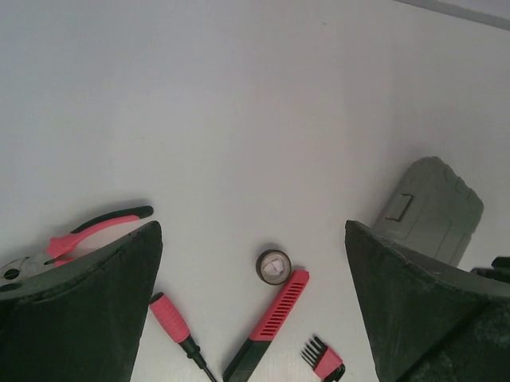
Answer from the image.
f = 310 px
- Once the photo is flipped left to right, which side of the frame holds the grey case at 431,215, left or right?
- Left
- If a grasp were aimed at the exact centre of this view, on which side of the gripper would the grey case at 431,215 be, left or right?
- Right
